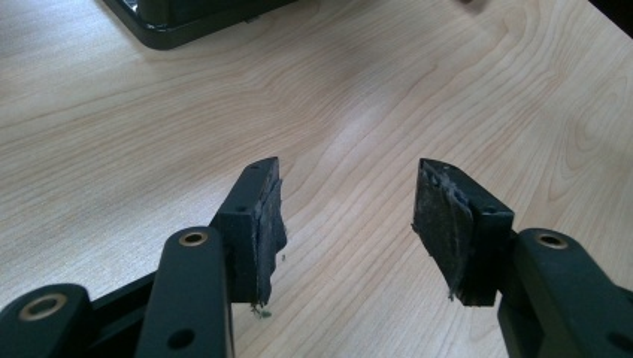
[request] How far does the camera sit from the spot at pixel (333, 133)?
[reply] ~19.3 cm
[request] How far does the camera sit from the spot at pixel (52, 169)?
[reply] ~13.7 cm
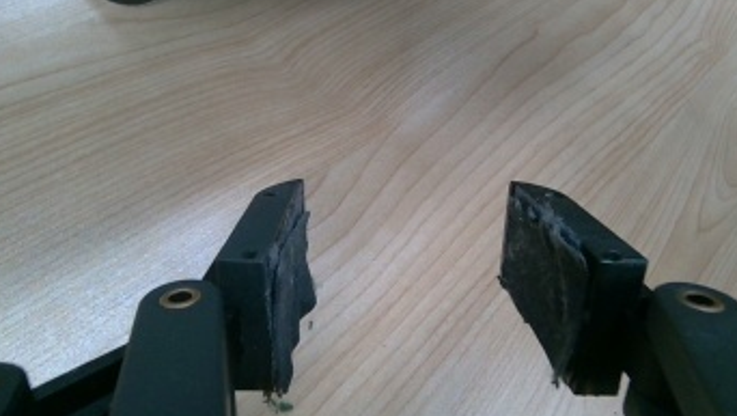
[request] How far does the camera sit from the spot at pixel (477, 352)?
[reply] ~16.2 cm
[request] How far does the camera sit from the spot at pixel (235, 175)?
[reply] ~15.9 cm
